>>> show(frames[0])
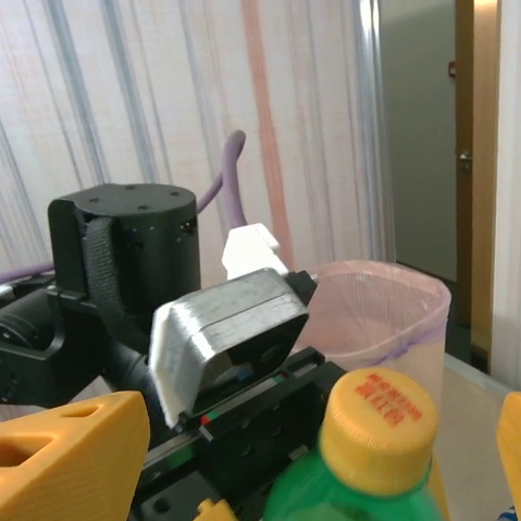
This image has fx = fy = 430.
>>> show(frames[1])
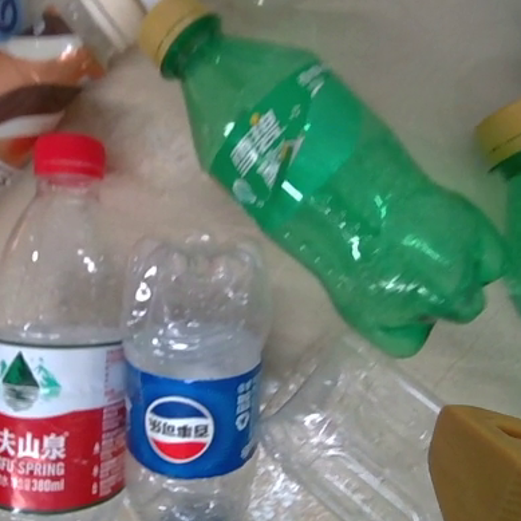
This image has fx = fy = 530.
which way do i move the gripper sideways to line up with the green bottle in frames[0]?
right
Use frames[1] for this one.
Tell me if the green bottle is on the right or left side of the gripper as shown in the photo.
right
